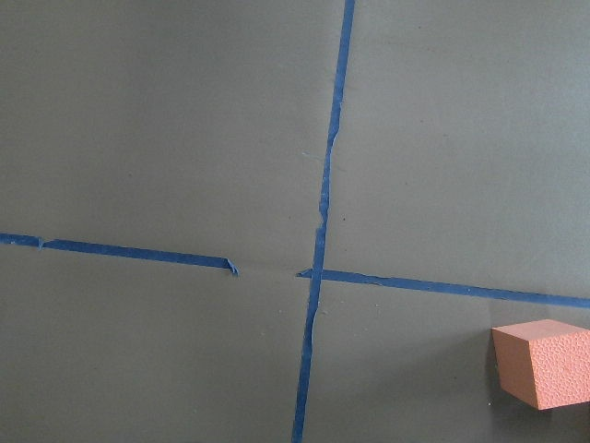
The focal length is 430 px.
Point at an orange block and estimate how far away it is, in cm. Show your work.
Location: (544, 354)
Edges: (539, 321), (553, 407)
Span in the image = sqrt((553 - 539)**2 + (407 - 321)**2) = 87 px
Real span ~ 8.0 cm
Depth = focal length * real span / span in the image = 430 * 8.0 / 87 = 39.5 cm
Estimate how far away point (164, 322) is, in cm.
41.0
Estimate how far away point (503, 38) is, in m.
0.446
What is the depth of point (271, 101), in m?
0.428
